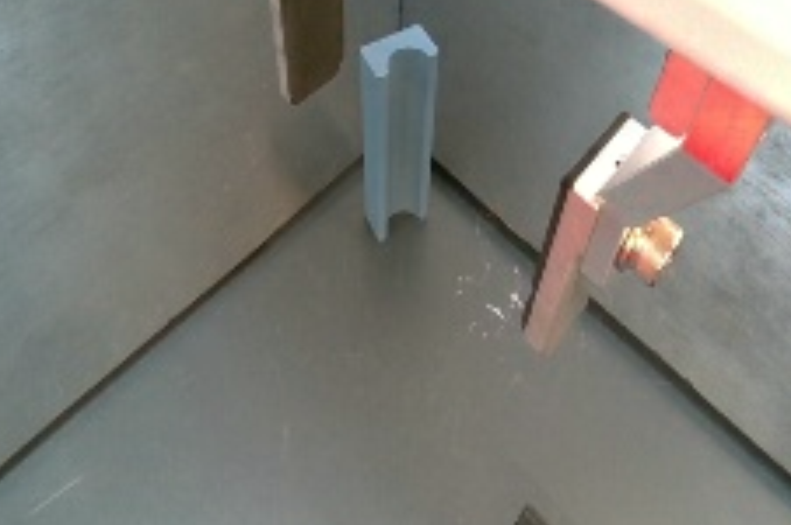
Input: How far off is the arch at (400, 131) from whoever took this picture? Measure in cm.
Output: 34.5 cm
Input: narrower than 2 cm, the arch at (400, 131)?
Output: no
